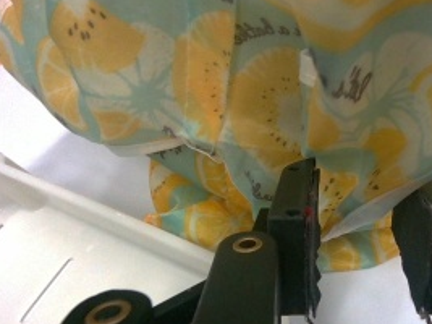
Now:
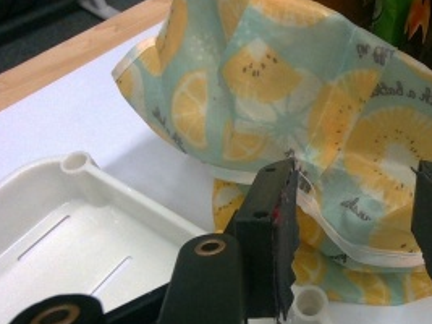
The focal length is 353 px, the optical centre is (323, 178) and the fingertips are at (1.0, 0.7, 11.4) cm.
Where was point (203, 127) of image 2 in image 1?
[76, 104]
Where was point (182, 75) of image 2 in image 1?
[37, 42]
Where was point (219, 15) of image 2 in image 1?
out of view
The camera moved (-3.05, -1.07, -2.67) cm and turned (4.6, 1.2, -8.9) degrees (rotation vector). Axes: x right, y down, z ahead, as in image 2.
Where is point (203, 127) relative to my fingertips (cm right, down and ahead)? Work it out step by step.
In image 1: (76, 104)
Lens distortion: small
Corrected for the turn = (76, 104) rotated by (-4.6, -1.2, 8.9) degrees = (82, 95)
Shift in x = 82 − 203 = -121 px
Pixels from centre = 82 − 323 = -241 px
Depth = (focal length × move right − pixels from centre × move ahead) / shift = (353 × (-3.05) − (-241) × (-2.67)) / (-121) = (-1076.65 − 643.47) / (-121) = -1720.12 / (-121) = 14.2 cm
Right of the camera = (x − centre x) × depth / focal length = (203 − 323) × 14.2 / 353 = -4.8 cm
Down from the camera = (y − centre y) × depth / focal length = (127 − 178) × 14.2 / 353 = -2.1 cm
From the fingertips = (right, down, depth) − fingertips = (-4.8, -2.1, 14.2) − (1.0, 0.7, 11.4) = (-5.8, -2.8, 2.8) cm
If I closed now, would that point be between the fingertips? no
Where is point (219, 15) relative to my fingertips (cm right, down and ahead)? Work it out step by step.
In image 1: out of view, so can't triangulate
Depth ≈ 14.0 cm
Right of the camera = (x − centre x) × depth / focal length = (219 − 323) × 14.0 / 353 = -4.1 cm
Down from the camera = (y − centre y) × depth / focal length = (15 − 178) × 14.0 / 353 = -6.5 cm
From the fingertips = (right, down, depth) − fingertips = (-4.1, -6.5, 14.0) − (1.0, 0.7, 11.4) = (-5.1, -7.2, 2.6) cm
If I closed now, would that point be between the fingertips? no
